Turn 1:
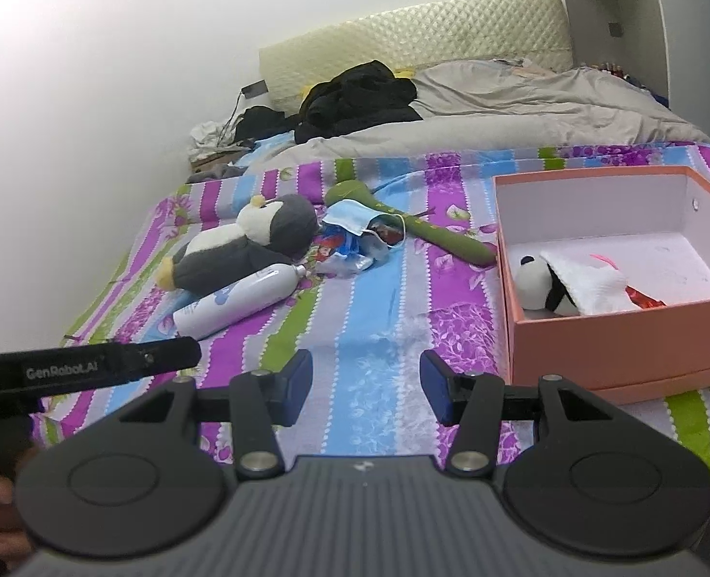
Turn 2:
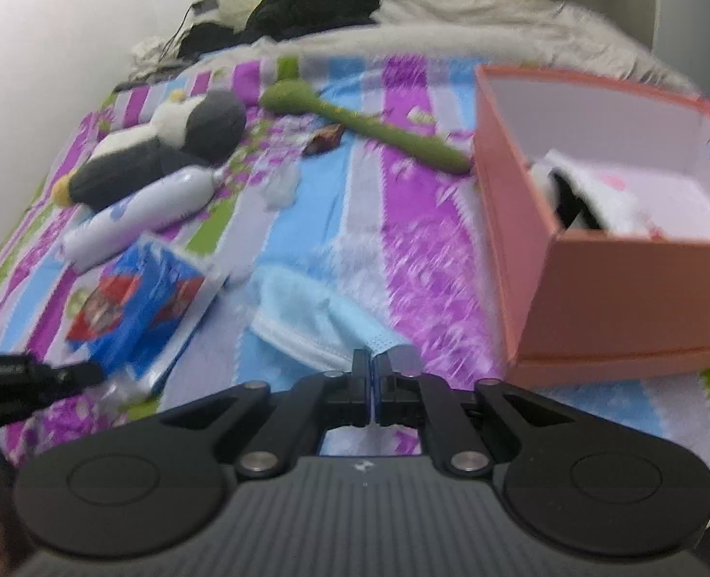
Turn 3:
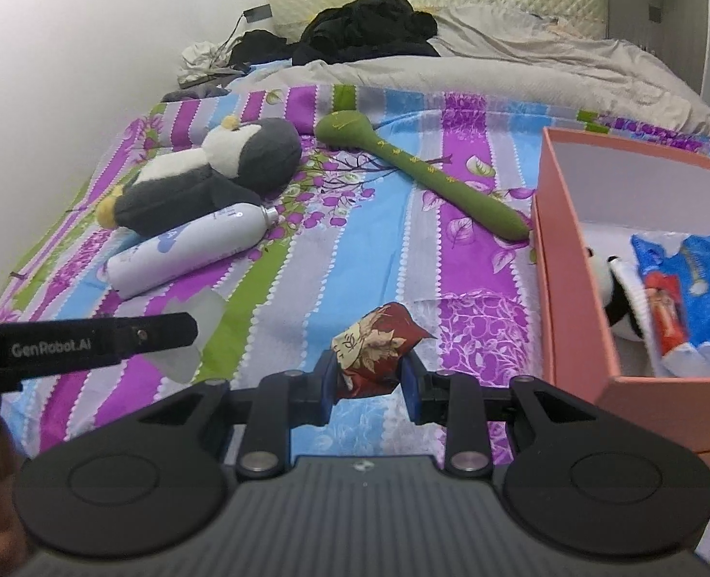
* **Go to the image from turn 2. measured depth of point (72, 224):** 46.4 centimeters
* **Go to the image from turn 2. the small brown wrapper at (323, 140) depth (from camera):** 44.5 centimeters
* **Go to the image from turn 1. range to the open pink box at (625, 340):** 21.9 centimeters
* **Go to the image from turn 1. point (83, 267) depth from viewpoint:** 113.8 centimeters
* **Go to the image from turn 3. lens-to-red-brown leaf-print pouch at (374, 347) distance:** 13.8 centimeters
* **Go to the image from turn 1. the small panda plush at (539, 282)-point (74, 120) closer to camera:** The small panda plush at (539, 282)
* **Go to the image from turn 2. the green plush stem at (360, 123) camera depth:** 45.3 centimeters
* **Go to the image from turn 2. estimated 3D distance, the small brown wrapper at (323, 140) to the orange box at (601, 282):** 39.8 centimeters
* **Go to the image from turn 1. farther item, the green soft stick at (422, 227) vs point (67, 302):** Point (67, 302)
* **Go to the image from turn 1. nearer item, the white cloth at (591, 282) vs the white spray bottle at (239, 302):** The white cloth
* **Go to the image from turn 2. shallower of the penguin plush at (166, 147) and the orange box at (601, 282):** The orange box
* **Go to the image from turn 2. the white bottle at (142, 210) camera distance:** 37.2 centimeters
